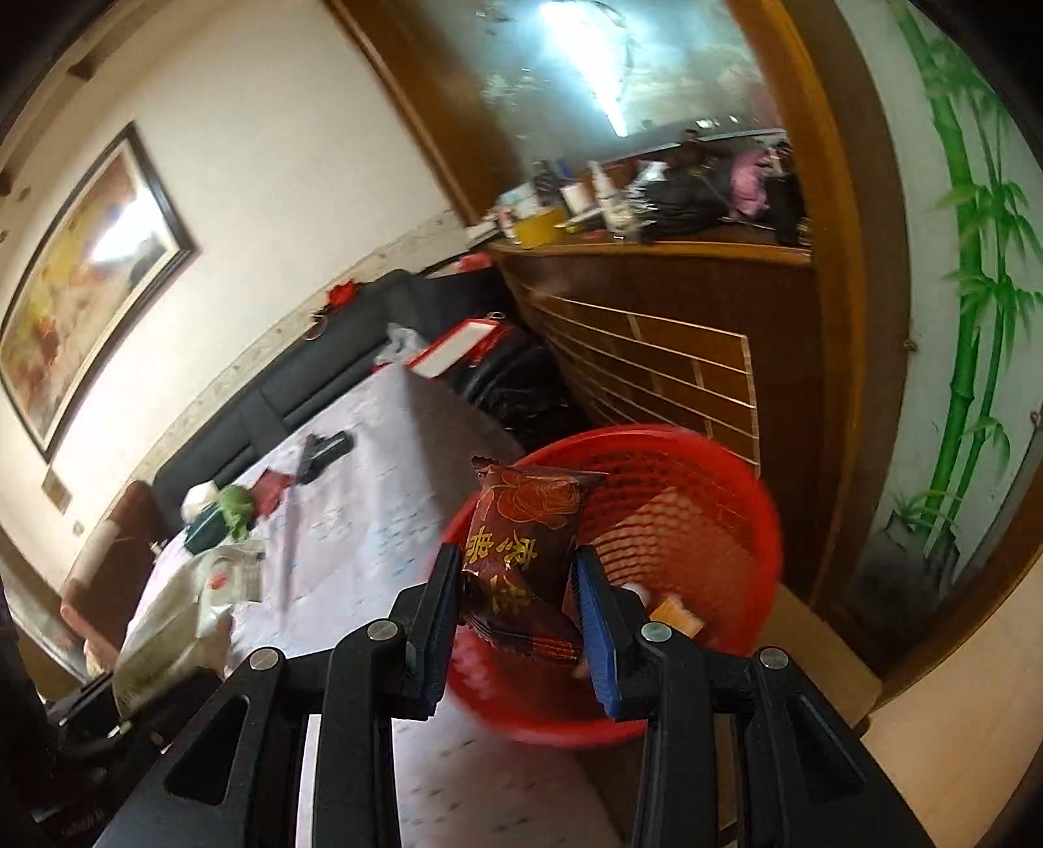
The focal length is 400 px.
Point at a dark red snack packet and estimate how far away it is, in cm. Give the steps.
Location: (522, 555)
Edge pixels: (464, 554), (570, 567)
Apparent size = √((570 − 464)² + (567 − 554)²) = 107 px
True size ≈ 3.1 cm
Distance from the camera = focal length × true size / apparent size = 400 × 3.1 / 107 = 11.6 cm
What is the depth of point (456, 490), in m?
0.429
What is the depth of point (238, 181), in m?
1.179
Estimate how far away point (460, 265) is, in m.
1.326
